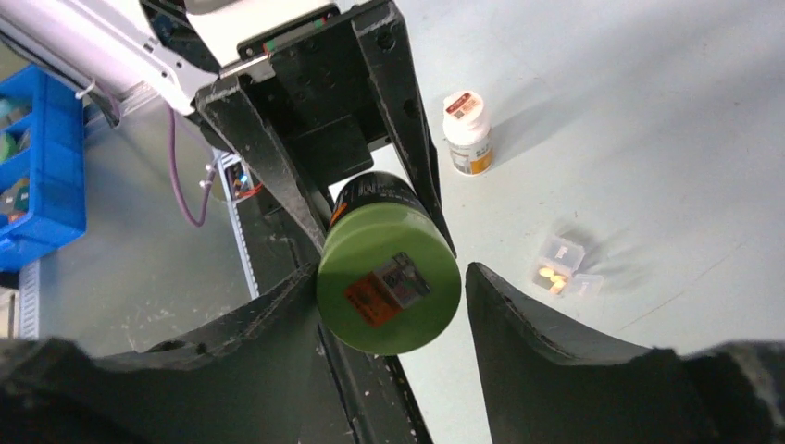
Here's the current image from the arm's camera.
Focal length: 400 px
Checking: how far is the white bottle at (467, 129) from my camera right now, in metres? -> Its depth is about 0.401 metres.
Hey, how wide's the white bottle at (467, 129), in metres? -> Approximately 0.048 metres.
